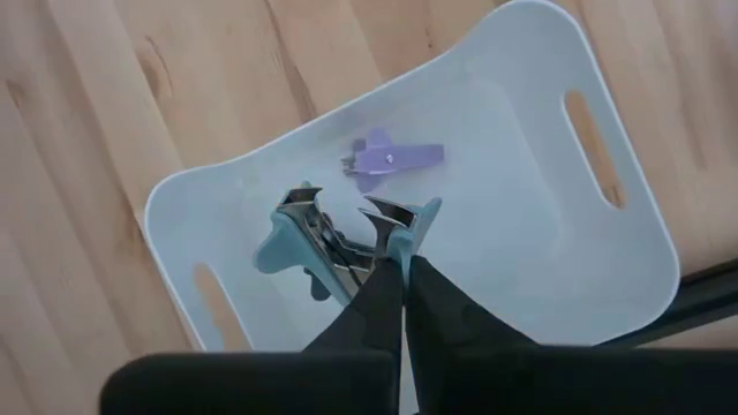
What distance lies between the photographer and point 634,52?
21.3 cm

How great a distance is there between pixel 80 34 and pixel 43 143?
77mm

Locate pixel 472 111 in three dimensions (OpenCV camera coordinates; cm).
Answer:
(6.3, -5.8, 21.8)

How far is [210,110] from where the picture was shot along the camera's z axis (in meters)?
0.24

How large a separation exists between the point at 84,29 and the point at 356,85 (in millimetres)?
182

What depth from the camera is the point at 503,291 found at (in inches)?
8.68

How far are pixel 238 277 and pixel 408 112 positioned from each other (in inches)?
5.32

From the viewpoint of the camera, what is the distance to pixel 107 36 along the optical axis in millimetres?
239

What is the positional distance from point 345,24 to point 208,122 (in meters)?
0.11

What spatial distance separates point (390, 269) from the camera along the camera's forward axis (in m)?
0.10

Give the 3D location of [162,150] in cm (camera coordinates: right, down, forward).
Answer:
(-13.3, -3.9, 24.3)

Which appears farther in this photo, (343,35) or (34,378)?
(34,378)

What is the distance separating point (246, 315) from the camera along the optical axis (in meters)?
0.20

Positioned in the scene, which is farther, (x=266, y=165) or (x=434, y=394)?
(x=266, y=165)

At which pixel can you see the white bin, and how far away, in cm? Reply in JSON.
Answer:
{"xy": [542, 173], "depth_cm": 21.7}

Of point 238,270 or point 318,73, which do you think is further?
point 318,73

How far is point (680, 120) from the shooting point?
21.5 cm

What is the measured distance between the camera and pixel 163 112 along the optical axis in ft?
0.79

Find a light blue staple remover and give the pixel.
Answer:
[334, 235]
